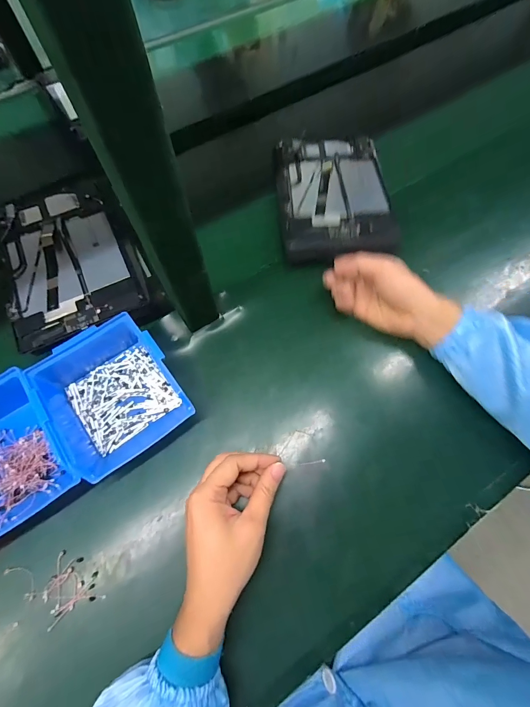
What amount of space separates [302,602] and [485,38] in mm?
1868

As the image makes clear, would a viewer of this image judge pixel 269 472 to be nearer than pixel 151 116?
No

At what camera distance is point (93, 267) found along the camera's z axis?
0.412 m

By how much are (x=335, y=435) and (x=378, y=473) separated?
6.0cm

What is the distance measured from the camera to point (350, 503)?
1.118 feet

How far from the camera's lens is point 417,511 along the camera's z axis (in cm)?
33.9

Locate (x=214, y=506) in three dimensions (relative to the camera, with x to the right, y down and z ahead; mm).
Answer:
(-43, 131, 277)

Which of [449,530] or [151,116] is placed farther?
[449,530]

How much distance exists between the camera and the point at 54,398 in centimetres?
37.3

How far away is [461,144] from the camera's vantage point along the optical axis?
0.651 m

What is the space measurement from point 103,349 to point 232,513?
0.843ft

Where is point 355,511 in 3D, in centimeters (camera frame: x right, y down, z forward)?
(9.4, 16.4, 33.8)

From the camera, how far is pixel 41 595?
12.31 inches

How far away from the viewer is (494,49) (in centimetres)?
129.1

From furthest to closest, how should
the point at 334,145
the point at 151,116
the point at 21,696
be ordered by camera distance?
the point at 334,145, the point at 21,696, the point at 151,116

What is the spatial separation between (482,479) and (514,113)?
61.6cm

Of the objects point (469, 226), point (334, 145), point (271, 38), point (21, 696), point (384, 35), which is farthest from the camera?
point (384, 35)

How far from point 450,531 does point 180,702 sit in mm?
278

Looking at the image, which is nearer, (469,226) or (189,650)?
(189,650)

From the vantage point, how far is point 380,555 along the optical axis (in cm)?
32.3

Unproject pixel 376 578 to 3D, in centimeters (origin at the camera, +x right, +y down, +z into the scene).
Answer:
(10.9, 22.0, 31.7)

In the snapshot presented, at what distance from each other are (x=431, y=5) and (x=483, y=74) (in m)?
0.374

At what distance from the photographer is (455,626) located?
37.8 cm
